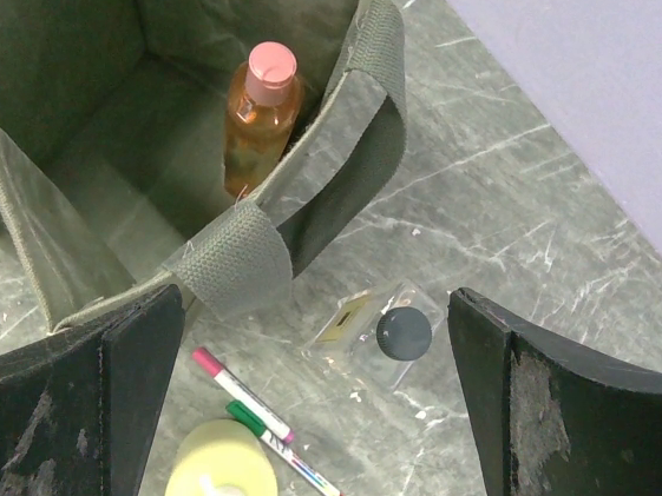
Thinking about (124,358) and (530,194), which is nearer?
(124,358)

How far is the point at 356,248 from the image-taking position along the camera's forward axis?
1.638 ft

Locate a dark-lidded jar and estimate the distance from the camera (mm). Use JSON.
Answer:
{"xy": [385, 334], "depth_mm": 302}

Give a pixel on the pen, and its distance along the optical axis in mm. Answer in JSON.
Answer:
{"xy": [268, 421], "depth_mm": 436}

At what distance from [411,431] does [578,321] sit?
24.9 centimetres

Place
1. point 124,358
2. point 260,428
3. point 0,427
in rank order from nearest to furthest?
1. point 0,427
2. point 124,358
3. point 260,428

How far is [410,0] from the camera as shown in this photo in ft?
1.910

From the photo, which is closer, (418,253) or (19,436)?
(19,436)

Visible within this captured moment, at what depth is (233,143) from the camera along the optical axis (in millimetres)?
349

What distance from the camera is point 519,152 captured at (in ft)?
1.896

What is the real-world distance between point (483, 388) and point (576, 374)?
0.151ft

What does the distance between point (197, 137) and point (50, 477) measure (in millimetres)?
433

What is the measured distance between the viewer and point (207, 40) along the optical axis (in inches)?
16.44

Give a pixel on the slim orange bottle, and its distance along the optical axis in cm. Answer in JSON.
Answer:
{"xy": [260, 124], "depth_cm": 32.3}

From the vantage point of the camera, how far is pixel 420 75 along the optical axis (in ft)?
1.847

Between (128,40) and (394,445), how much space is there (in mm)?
467

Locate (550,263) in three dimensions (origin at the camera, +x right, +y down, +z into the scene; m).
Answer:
(0.265, 0.019, 0.557)

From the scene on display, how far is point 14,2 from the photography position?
26.4 cm

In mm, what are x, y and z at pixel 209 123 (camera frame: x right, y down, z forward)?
(-127, -131, 482)

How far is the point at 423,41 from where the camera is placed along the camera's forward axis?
0.574 meters
